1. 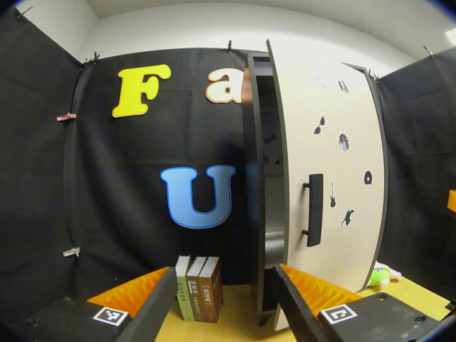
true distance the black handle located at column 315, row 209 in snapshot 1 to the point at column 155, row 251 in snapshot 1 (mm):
761
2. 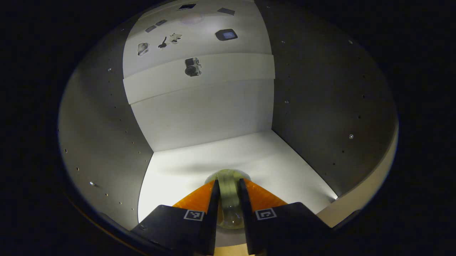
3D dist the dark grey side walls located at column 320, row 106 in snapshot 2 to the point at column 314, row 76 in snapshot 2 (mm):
57
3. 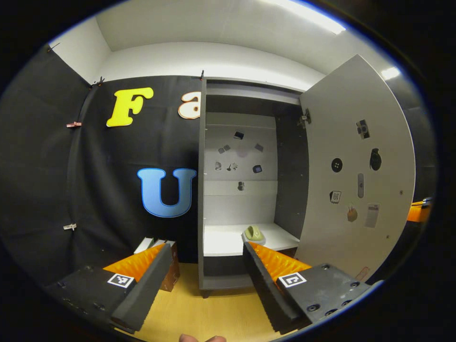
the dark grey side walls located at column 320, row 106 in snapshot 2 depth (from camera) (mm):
134
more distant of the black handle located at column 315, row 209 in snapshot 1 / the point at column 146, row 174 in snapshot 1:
point at column 146, row 174 in snapshot 1
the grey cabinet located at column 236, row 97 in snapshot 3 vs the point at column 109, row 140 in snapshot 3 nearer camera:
grey cabinet located at column 236, row 97 in snapshot 3
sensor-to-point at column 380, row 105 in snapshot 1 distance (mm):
887
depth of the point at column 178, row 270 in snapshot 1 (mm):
541
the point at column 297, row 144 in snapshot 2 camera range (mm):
215
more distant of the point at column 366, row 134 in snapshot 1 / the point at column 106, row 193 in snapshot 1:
point at column 106, row 193 in snapshot 1
